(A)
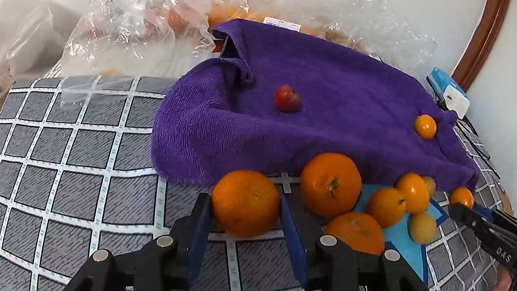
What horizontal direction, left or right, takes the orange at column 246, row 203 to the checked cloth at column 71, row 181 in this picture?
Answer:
left
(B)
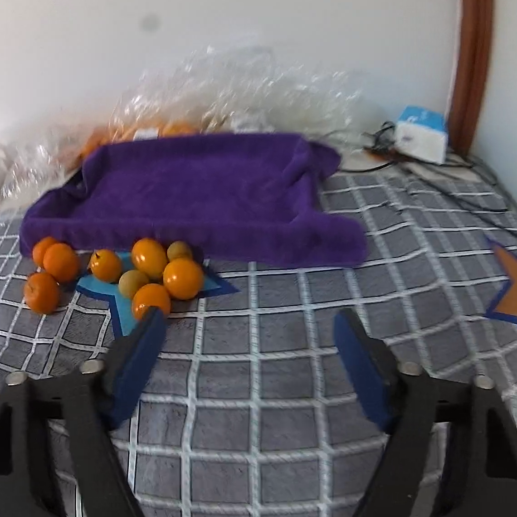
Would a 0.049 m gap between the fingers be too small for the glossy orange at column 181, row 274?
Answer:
no
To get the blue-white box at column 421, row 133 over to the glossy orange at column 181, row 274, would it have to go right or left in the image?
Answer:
left
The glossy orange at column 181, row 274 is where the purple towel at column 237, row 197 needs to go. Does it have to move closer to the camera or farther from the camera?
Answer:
closer
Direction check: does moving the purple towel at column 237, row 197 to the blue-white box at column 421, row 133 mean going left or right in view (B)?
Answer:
right
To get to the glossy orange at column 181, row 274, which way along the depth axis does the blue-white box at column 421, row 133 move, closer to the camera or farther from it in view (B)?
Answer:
closer
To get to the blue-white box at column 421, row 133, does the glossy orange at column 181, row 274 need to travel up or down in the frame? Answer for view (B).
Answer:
up
